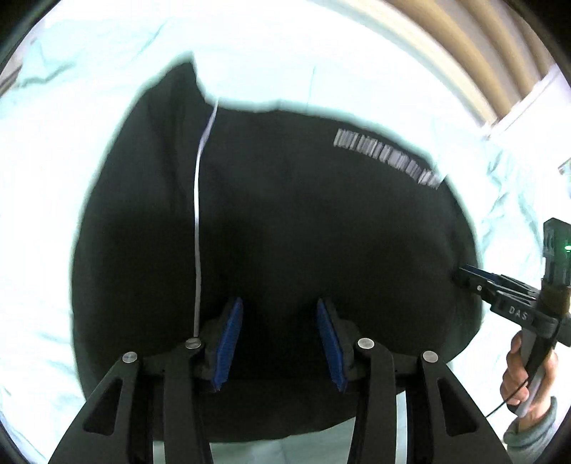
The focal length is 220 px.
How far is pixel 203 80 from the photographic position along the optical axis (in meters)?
0.254

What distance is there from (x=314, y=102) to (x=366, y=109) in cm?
13.5

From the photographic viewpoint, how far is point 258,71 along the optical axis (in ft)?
1.005

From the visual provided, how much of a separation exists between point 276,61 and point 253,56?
48 millimetres

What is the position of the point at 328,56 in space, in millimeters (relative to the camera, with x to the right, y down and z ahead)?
(113, -470, 398)

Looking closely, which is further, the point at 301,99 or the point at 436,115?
the point at 436,115

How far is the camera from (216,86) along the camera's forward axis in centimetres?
25.9

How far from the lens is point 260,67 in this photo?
31.1cm

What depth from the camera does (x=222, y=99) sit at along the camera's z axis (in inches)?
9.95

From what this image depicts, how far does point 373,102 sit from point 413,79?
0.990ft

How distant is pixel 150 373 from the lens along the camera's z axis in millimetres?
59

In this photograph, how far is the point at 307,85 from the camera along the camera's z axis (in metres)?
0.337

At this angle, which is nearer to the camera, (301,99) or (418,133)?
(301,99)

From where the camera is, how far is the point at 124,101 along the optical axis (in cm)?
18.6

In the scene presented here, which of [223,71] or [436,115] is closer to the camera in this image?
[223,71]

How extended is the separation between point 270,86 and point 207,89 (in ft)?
0.358

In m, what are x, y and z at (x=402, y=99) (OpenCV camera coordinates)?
(0.325, -0.391, 0.441)

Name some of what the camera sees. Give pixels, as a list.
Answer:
- pale bed sheet [46, 200]
- large black garment [286, 221]
